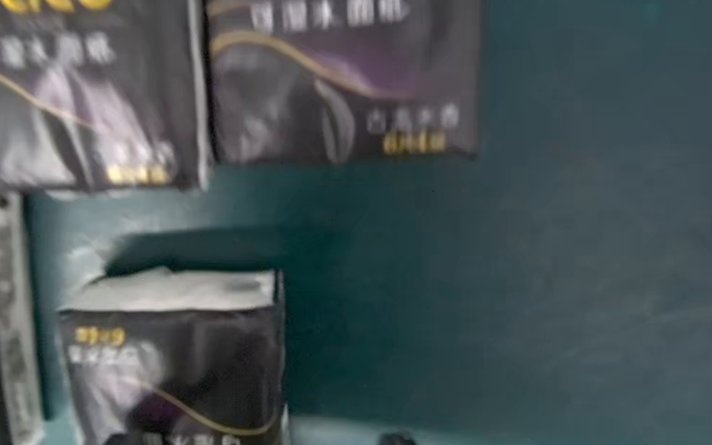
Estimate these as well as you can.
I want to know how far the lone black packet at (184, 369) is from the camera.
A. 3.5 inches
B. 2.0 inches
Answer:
A.
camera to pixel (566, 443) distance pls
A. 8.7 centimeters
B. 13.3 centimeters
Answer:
B.
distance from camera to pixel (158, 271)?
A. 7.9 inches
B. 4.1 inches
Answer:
B.
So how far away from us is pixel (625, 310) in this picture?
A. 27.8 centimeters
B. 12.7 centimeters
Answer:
B.
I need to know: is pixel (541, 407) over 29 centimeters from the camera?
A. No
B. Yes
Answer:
A.
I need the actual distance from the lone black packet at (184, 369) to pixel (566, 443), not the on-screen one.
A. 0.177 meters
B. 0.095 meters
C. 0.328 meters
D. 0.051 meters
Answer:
B.
